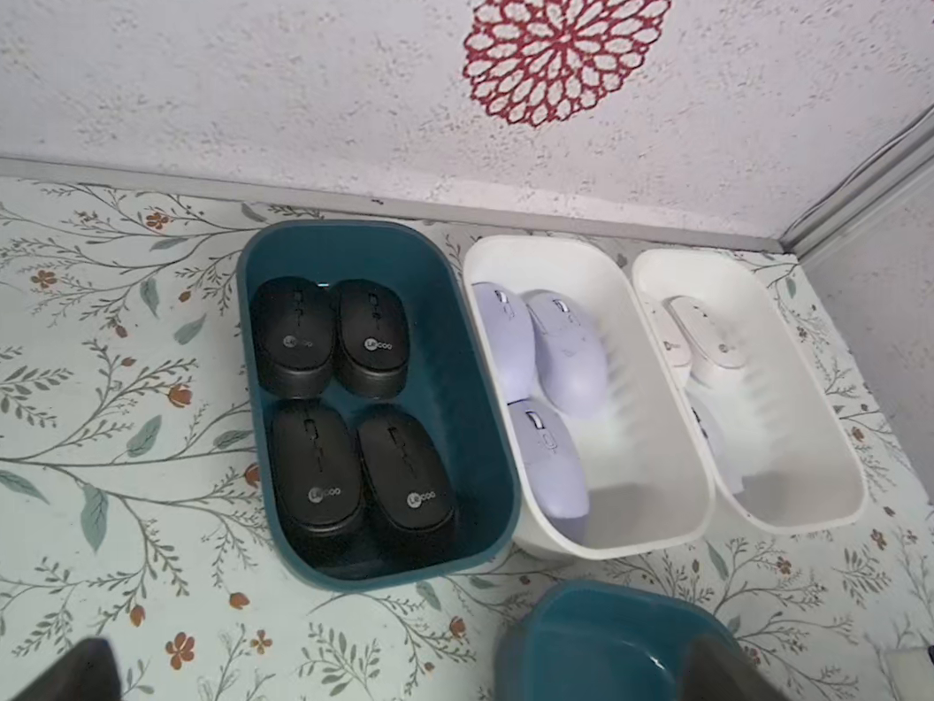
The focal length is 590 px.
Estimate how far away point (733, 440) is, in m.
0.535
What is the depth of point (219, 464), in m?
0.400
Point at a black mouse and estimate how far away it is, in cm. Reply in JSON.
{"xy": [293, 319], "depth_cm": 43.8}
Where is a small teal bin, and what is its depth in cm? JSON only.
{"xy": [322, 253], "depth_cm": 45.9}
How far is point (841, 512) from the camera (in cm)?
47.4
